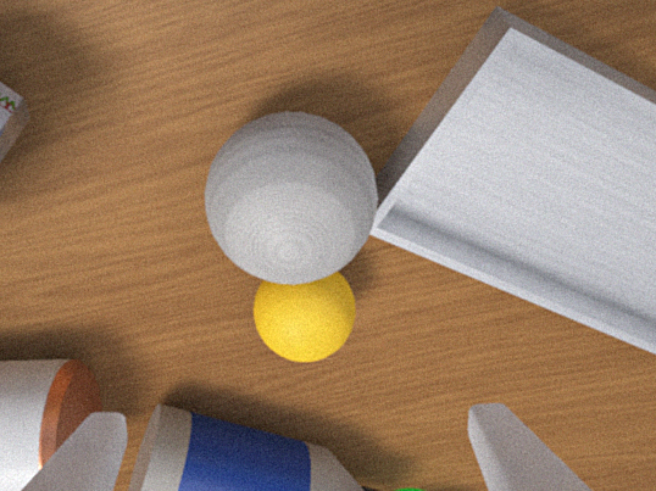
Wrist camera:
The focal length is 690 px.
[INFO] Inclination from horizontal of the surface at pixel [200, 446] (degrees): 86
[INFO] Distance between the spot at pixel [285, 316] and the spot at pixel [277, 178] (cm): 7.0
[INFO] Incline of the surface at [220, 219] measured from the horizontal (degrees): 51
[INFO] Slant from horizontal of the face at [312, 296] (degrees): 60
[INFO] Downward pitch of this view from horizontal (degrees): 50
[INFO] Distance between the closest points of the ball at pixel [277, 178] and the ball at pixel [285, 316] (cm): 1.2
